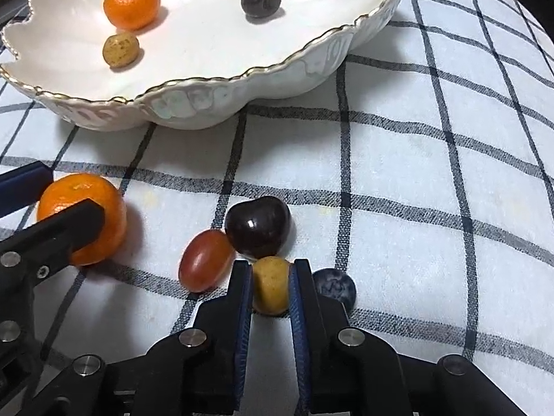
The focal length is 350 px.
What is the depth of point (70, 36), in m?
0.231
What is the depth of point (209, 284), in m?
0.139
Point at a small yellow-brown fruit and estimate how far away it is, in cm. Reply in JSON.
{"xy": [271, 285], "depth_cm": 11.7}
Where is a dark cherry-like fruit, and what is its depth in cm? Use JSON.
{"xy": [258, 220], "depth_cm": 13.9}
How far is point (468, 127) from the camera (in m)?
0.174
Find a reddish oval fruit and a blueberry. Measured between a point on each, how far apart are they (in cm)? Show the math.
Reddish oval fruit: pixel (207, 259), depth ≈ 13.9 cm
Blueberry: pixel (336, 288), depth ≈ 12.9 cm
Offset in the image plane ≈ 5.2 cm
Depth offset = 13.9 − 12.9 = 1.0 cm
Straight-line distance = √(offset in the image plane² + depth offset²) = √(5.2² + 1.0²) = 5.3 cm
